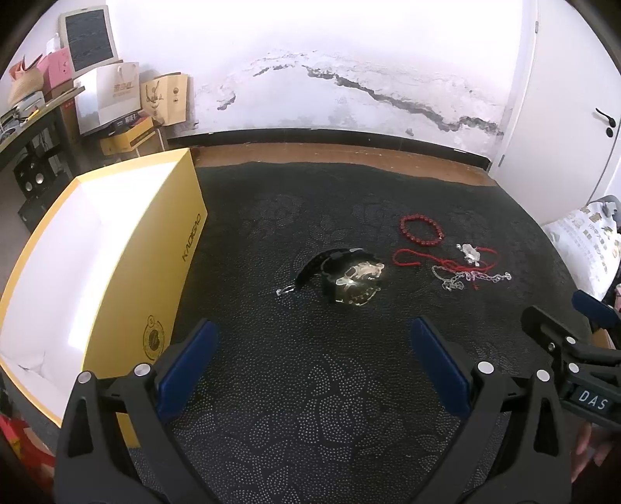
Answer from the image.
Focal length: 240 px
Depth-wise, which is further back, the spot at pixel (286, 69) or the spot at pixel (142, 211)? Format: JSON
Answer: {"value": "spot at pixel (286, 69)"}
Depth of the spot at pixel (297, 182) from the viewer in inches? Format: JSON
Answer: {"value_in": 15.0}
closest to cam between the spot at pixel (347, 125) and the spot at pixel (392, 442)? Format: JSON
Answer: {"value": "spot at pixel (392, 442)"}
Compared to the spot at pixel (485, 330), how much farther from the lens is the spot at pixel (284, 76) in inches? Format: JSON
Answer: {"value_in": 36.5}
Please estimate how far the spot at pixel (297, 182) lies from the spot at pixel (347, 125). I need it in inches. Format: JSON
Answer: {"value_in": 49.5}
